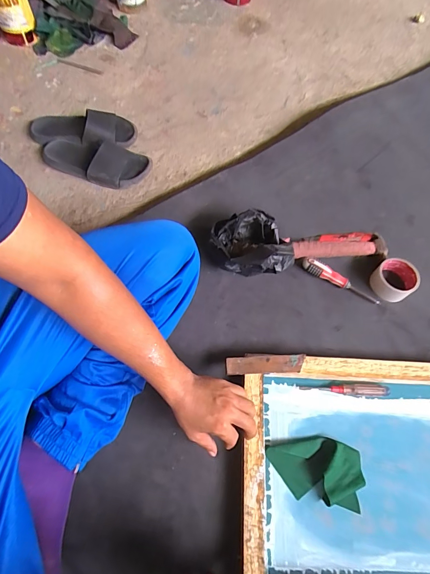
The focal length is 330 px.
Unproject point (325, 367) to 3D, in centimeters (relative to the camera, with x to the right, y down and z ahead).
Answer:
(20.8, 15.3, 62.5)

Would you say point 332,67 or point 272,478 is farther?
point 332,67

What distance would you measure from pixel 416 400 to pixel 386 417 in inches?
2.71

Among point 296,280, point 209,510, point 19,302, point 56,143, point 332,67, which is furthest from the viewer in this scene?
point 332,67

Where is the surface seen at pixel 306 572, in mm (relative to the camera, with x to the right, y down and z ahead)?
(141, 440, 511)

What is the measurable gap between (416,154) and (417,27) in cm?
65.8

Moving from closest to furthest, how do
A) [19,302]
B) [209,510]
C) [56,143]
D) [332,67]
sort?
[19,302], [209,510], [56,143], [332,67]

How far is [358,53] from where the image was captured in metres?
1.14

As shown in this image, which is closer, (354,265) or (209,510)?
(209,510)

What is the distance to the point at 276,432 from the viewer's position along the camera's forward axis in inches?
23.63

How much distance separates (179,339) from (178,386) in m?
0.18

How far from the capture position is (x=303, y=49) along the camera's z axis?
1.16 m

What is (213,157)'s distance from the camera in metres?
0.91

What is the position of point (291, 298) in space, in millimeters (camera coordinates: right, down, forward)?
(166, 26, 713)

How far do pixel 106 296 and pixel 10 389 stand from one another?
0.626ft

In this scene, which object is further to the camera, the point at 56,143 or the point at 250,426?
the point at 56,143

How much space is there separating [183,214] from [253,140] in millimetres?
350

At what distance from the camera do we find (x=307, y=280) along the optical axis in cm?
72.6

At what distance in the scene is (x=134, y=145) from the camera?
2.888 ft

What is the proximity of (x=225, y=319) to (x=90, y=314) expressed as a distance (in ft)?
1.10

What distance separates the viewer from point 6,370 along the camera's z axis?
0.45 metres

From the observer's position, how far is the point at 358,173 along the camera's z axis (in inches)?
33.46

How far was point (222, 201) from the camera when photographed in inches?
31.29
